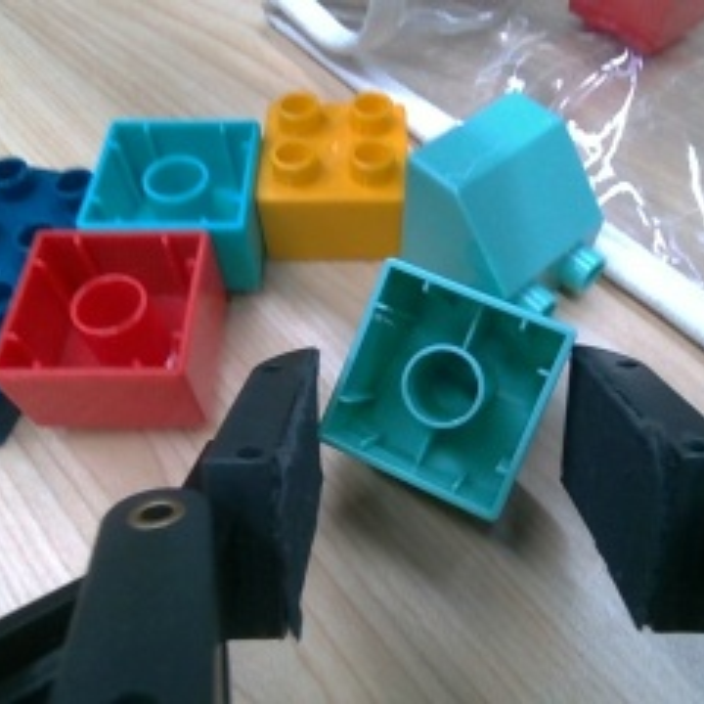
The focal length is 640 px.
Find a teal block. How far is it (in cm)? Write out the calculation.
Location: (503, 221)
Edges: (411, 156), (596, 232)
Size in the image = √((596 - 411)² + (232 - 156)²) = 200 px
Physical size ≈ 4.0 cm
Depth = focal length × physical size / size in the image = 640 × 4.0 / 200 = 12.8 cm
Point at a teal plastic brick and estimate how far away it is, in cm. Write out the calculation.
Location: (456, 362)
Edges: (350, 350), (535, 426)
Size in the image = √((535 - 350)² + (426 - 350)²) = 200 px
Physical size ≈ 2.9 cm
Depth = focal length × physical size / size in the image = 640 × 2.9 / 200 = 9.3 cm
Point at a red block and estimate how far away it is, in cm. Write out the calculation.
Location: (107, 353)
Edges: (107, 233), (107, 426)
Size in the image = 426 - 233 = 193 px
Physical size ≈ 3.6 cm
Depth = focal length × physical size / size in the image = 640 × 3.6 / 193 = 11.9 cm
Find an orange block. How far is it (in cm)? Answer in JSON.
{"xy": [330, 192], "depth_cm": 13.0}
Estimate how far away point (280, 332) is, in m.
0.135
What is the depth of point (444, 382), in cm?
9.4
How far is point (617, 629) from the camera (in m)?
0.104
